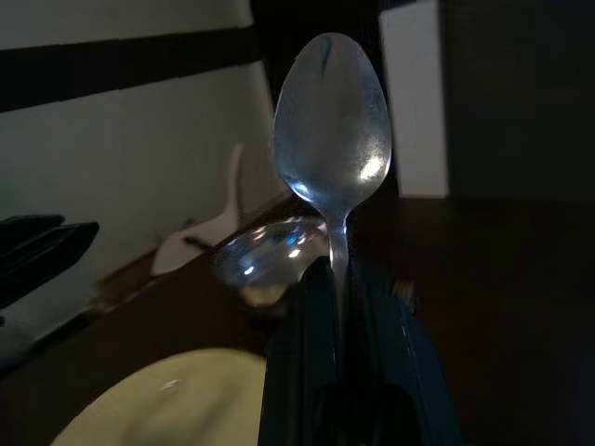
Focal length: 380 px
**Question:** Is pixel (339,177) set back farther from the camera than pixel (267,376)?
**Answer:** yes

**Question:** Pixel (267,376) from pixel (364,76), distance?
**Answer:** about 94 mm

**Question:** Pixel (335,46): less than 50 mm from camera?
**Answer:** no

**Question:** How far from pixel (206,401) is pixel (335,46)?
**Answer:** about 293 mm

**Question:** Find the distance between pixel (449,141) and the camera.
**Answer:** about 794 mm

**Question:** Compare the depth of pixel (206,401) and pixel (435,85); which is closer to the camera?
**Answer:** pixel (206,401)

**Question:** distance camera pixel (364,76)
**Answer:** about 120 mm

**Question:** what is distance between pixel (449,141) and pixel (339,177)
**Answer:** about 756 mm

